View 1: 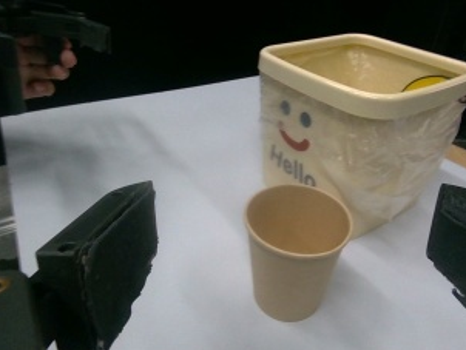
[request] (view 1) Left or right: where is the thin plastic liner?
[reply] right
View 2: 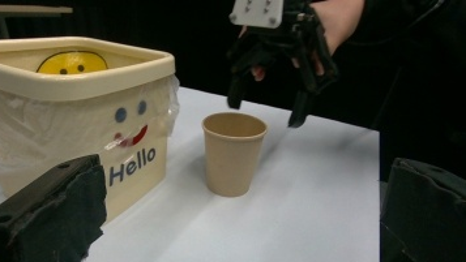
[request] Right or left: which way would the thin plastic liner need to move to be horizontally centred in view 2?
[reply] right
